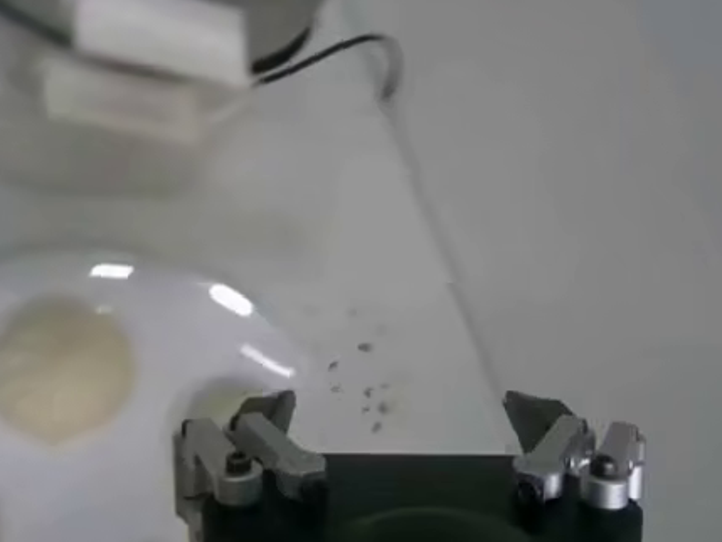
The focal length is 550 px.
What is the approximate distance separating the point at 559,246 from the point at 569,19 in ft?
0.68

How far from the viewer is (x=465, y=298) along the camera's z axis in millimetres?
468

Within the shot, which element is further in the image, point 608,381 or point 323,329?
point 608,381

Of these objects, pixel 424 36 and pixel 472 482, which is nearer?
pixel 472 482

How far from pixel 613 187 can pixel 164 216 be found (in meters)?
0.39

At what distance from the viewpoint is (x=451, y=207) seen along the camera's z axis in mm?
482

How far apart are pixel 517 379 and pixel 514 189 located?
17.6cm

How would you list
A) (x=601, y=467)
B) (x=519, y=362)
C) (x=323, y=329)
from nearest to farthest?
1. (x=601, y=467)
2. (x=323, y=329)
3. (x=519, y=362)

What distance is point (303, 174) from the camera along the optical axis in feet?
1.39

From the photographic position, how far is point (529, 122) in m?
0.52

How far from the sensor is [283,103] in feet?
1.41

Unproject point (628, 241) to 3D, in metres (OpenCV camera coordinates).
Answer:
(0.245, -0.027, 0.495)

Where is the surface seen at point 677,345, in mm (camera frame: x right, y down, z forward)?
(265, 62, 451)

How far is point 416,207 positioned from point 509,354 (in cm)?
15.0

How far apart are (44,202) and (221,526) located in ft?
0.89

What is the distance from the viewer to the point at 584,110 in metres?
0.51

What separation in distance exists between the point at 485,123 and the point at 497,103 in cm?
2.3

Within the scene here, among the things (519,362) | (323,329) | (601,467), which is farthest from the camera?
(519,362)

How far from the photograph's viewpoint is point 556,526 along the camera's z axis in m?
0.14

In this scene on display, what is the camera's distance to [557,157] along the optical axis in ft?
1.70

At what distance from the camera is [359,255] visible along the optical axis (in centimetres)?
43.1

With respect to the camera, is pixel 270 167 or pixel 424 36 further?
pixel 424 36

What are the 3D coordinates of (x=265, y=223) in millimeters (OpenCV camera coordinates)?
(-69, -34, 398)
